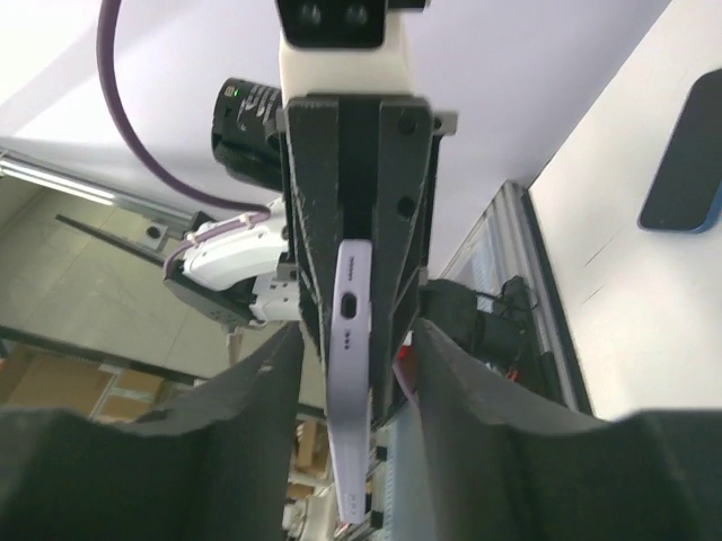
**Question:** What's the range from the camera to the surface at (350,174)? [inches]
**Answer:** approximately 7.0 inches

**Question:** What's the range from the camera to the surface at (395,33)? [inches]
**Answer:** approximately 7.1 inches

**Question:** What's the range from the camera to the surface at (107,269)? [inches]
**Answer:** approximately 114.2 inches

